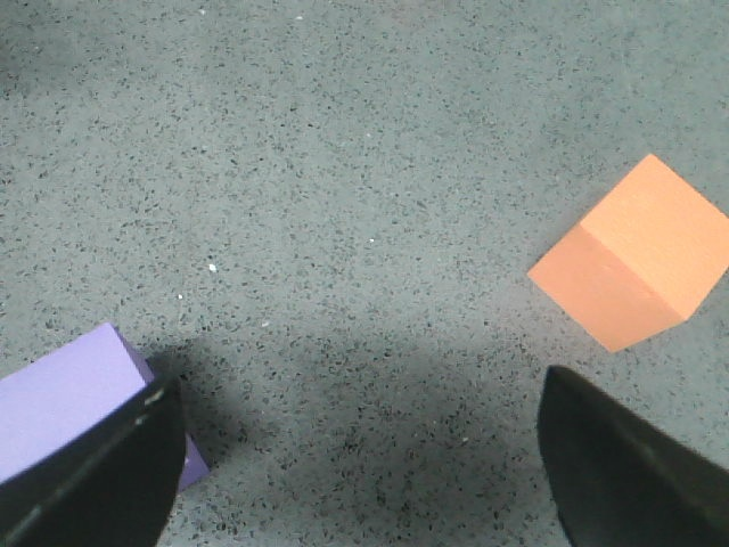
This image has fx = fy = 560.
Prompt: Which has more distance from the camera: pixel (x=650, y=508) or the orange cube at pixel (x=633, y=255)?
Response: Between pixel (x=650, y=508) and the orange cube at pixel (x=633, y=255), the one that lies farther from the camera is the orange cube at pixel (x=633, y=255).

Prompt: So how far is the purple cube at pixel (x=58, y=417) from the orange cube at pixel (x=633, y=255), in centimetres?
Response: A straight line from the purple cube at pixel (x=58, y=417) to the orange cube at pixel (x=633, y=255) would be 23.5 cm long.

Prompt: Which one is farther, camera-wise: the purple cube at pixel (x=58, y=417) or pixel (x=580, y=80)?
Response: Between the purple cube at pixel (x=58, y=417) and pixel (x=580, y=80), the greater distance from the camera belongs to pixel (x=580, y=80).

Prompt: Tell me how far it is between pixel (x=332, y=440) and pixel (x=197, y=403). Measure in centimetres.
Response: As the crow flies, pixel (x=332, y=440) to pixel (x=197, y=403) is 6.3 cm.

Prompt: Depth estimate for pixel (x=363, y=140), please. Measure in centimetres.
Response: The distance between the lens and pixel (x=363, y=140) is 32.5 cm.

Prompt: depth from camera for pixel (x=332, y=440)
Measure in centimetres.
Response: From the look of it, pixel (x=332, y=440) is 25.8 cm from the camera.

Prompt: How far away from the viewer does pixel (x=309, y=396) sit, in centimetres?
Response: The distance from the camera to pixel (x=309, y=396) is 26.4 cm.

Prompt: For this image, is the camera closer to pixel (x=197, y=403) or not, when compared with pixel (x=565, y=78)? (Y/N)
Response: Y.

